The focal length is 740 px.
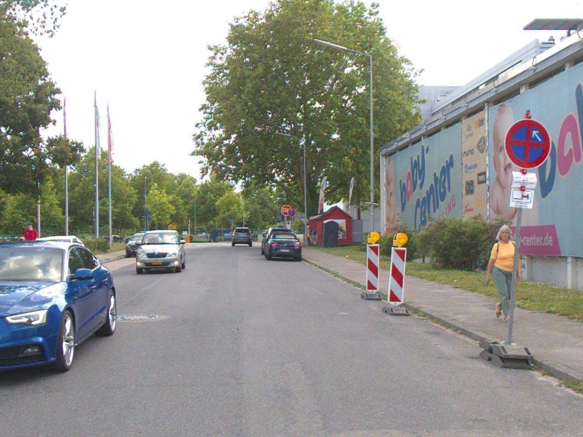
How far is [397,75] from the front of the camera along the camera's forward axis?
6575 centimetres

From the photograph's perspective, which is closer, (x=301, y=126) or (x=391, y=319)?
(x=391, y=319)

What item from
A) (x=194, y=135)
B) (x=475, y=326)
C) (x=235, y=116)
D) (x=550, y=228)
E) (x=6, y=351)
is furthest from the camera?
(x=194, y=135)

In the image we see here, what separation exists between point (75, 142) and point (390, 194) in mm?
23242

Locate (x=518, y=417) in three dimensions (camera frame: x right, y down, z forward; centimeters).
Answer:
(190, 160, 622)

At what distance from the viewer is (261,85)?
223ft

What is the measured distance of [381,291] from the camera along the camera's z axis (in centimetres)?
1770

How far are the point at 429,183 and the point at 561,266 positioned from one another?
54.7 feet

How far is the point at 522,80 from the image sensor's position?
28.1 m

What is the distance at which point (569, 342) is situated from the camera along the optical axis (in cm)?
1004

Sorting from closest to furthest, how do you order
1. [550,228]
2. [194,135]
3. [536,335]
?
[536,335], [550,228], [194,135]

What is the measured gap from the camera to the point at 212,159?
6749 centimetres

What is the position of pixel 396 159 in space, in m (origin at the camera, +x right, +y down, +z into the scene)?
(7.21, -3.85, 51.35)

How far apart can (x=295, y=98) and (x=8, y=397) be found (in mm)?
56558

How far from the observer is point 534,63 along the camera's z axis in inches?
1065

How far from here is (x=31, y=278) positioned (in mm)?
8388

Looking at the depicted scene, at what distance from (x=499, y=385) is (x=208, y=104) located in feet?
203

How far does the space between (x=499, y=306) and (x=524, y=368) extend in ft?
14.8

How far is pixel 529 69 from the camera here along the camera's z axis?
26.8 meters

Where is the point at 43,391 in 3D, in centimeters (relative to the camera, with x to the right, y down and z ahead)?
(-240, 160, 710)

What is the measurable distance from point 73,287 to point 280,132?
58581mm

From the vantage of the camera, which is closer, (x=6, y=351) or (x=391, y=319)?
(x=6, y=351)
